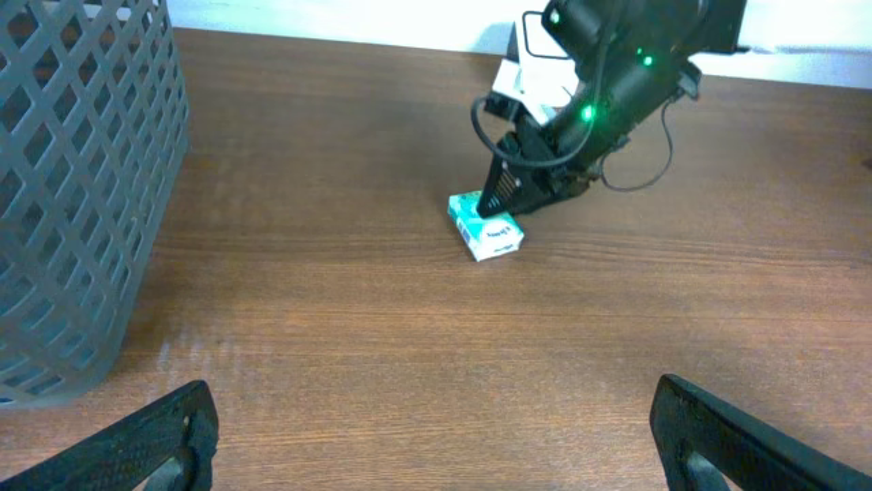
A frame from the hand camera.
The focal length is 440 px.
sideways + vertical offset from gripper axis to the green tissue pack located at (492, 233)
right 56 mm; down 115 mm
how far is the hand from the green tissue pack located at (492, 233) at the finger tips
362 mm
